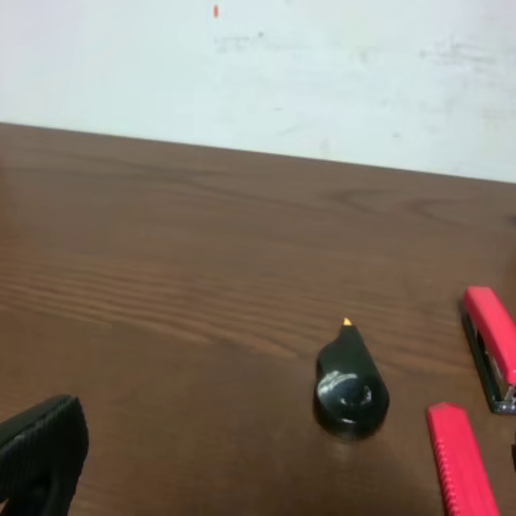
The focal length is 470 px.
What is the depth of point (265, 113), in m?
0.597
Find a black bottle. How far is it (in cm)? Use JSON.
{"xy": [350, 392], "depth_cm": 27.8}
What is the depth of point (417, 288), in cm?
40.0
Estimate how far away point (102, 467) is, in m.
0.253
